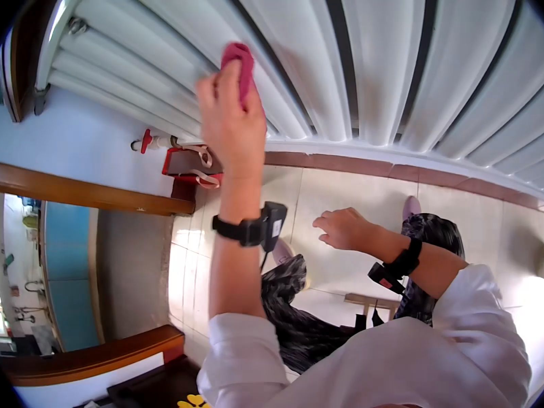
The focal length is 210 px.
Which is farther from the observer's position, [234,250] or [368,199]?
[368,199]

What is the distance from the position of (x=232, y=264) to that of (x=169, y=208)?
937mm

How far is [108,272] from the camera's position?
157.9 cm

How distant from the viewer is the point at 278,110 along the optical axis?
40.0cm

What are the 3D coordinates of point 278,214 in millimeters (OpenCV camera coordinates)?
(9, 14, 291)

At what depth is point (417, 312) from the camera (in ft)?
1.003

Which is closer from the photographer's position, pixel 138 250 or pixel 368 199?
pixel 368 199

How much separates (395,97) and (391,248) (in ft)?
0.717

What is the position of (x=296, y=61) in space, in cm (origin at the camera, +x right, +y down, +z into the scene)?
(2.6, -16.3, 19.9)

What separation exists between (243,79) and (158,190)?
0.886 m

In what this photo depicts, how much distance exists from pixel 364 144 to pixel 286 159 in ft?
1.834

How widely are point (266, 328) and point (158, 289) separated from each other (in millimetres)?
1273

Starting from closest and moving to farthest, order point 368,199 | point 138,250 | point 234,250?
point 234,250
point 368,199
point 138,250

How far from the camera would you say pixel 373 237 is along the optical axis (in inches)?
11.63

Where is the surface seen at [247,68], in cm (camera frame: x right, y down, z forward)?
(-2.6, -14.1, 18.4)

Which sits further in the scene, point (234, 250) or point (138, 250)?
point (138, 250)

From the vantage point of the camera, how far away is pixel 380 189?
74.3 cm

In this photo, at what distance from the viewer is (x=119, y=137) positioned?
67.6 centimetres

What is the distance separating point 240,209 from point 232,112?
0.112 m

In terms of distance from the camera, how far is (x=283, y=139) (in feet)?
1.497

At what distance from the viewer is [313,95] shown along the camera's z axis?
0.267m

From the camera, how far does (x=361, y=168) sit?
73.1cm

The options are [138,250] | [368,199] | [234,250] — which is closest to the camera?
[234,250]
